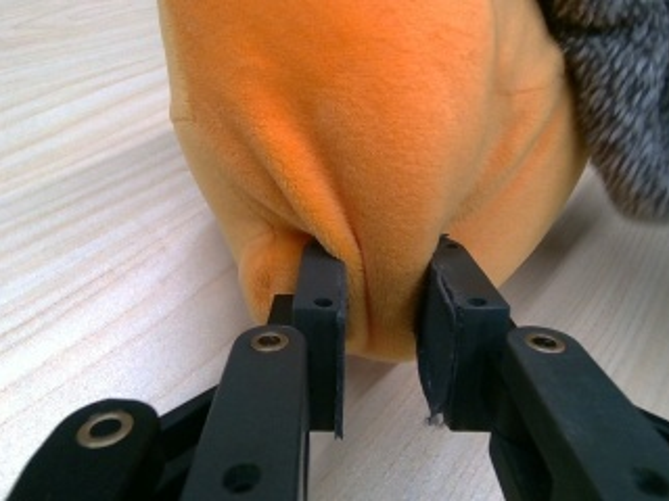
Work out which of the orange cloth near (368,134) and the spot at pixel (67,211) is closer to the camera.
The orange cloth near (368,134)
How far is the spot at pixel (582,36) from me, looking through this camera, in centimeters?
11.3 cm
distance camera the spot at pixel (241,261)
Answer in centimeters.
10.5 cm
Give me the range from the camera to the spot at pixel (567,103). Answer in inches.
4.3 in
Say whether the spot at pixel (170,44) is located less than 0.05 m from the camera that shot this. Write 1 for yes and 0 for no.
0
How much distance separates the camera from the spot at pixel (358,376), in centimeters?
13.2 cm
